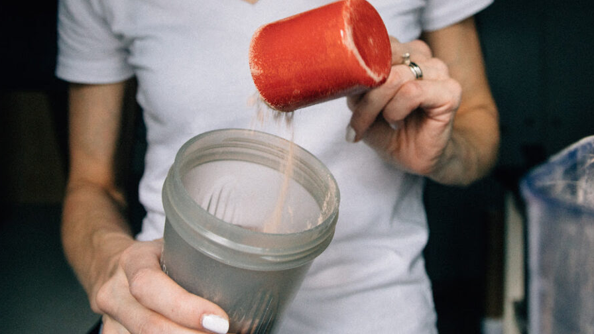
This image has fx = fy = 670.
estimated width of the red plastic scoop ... 0.051 m
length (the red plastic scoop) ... 0.080 m
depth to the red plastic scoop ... 0.368 m
